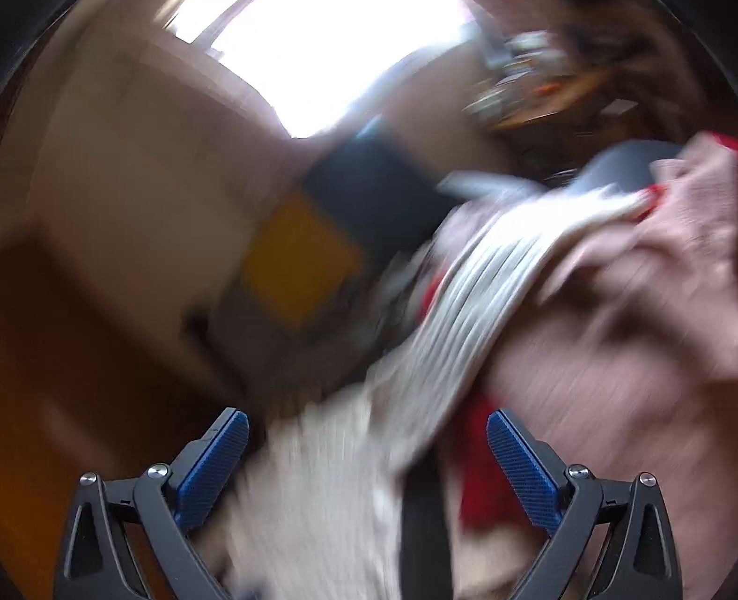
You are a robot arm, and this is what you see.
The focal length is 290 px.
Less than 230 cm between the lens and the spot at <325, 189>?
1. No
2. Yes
2

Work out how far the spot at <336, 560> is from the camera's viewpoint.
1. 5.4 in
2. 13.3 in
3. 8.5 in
3

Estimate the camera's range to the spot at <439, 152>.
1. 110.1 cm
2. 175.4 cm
1

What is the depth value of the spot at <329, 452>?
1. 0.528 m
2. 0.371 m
2

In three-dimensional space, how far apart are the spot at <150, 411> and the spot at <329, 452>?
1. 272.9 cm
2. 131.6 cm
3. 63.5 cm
2

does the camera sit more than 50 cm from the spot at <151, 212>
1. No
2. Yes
2

